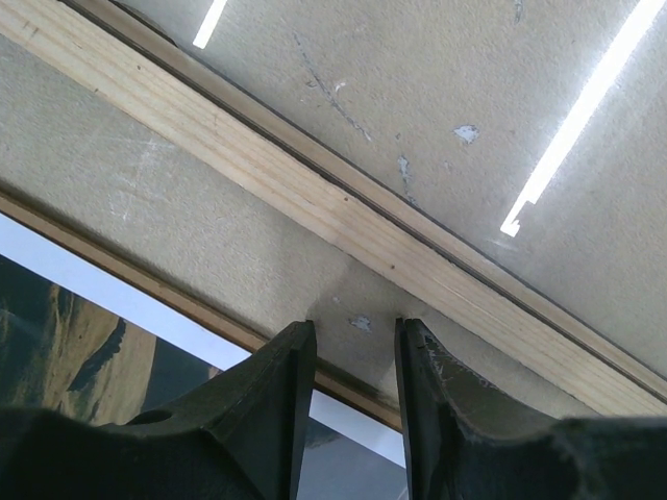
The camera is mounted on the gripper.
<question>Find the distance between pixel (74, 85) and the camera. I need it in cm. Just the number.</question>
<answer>13.7</answer>
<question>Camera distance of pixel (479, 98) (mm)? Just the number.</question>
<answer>130</answer>
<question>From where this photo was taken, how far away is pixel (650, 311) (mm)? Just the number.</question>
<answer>145</answer>
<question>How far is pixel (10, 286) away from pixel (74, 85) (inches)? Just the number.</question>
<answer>2.7</answer>
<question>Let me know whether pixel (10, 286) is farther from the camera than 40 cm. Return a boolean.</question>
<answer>False</answer>
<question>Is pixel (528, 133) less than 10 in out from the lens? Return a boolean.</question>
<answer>True</answer>
